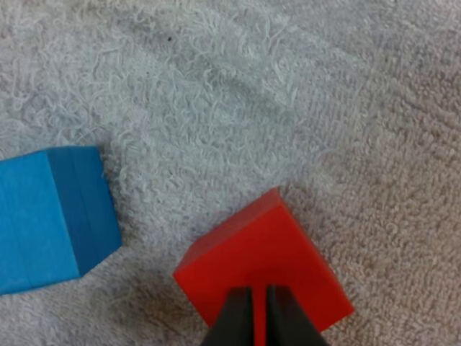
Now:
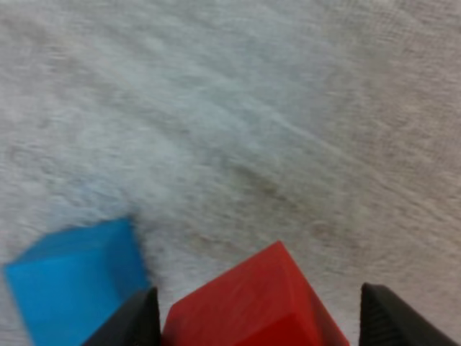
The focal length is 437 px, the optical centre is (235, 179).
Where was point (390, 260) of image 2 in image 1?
[426, 201]
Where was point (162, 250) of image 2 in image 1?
[140, 187]
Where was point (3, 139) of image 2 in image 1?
out of view
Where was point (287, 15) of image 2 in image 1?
out of view
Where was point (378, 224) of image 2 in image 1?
[410, 154]
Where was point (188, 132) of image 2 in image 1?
[170, 37]
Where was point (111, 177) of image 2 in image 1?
[78, 95]
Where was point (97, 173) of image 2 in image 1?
[62, 90]
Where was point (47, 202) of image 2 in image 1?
[3, 126]
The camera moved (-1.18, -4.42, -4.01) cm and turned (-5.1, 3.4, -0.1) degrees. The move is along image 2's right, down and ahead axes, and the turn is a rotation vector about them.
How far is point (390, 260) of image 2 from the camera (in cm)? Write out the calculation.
Match in image 1: (426, 201)
Lens distortion: small
Corrected for the turn = (426, 201) rotated by (5.1, -3.4, 0.1) degrees = (396, 162)
Parallax in y = 162 − 260 = -98 px
Pixels from centre = 162 − 179 = -17 px
Depth = (focal length × move down − pixels from centre × move ahead) ÷ parallax = (437 × (-4.42) − (-17) × (-4.01)) ÷ (-98) = (-1931.54 − 68.17) ÷ (-98) = -1999.71 ÷ (-98) = 20.4 cm
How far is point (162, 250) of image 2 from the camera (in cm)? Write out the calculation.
Match in image 1: (140, 187)
Lens distortion: small
Corrected for the turn = (140, 187) rotated by (5.1, -3.4, 0.1) degrees = (112, 148)
Parallax in y = 148 − 250 = -102 px
Pixels from centre = 148 − 179 = -31 px
Depth = (focal length × move down − pixels from centre × move ahead) ÷ parallax = (437 × (-4.42) − (-31) × (-4.01)) ÷ (-102) = (-1931.54 − 124.31) ÷ (-102) = -2055.85 ÷ (-102) = 20.2 cm
